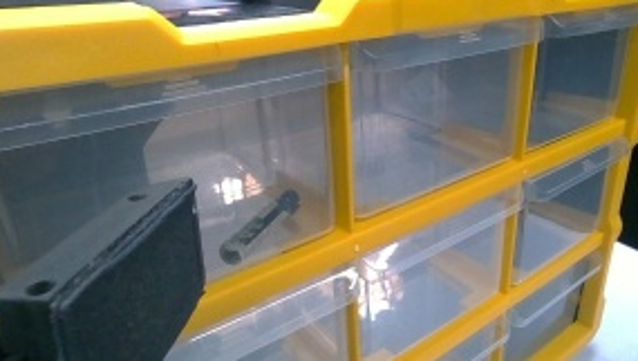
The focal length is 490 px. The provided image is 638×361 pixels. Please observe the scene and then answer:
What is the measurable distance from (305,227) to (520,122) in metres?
0.14

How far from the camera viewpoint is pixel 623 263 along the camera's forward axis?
1.668ft

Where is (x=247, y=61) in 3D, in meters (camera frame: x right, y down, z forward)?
(-0.022, -0.037, 0.155)

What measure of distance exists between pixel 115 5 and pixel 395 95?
11.3 centimetres

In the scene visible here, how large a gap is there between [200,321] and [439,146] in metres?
0.13

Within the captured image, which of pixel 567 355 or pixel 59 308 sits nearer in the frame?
pixel 59 308

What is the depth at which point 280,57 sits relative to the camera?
0.525ft

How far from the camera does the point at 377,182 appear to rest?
21.6 cm

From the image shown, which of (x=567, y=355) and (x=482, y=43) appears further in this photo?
(x=567, y=355)

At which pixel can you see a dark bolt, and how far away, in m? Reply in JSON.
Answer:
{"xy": [260, 227], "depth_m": 0.194}

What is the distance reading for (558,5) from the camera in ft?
0.75

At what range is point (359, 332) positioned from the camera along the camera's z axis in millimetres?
242

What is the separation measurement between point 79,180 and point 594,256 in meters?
0.36

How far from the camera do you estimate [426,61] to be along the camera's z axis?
192 millimetres

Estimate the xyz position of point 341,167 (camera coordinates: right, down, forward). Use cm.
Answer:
(1.0, -0.6, 20.0)

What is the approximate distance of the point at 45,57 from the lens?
0.12 meters

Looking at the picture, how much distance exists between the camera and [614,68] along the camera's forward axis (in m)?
0.31

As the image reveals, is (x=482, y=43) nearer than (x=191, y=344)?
No
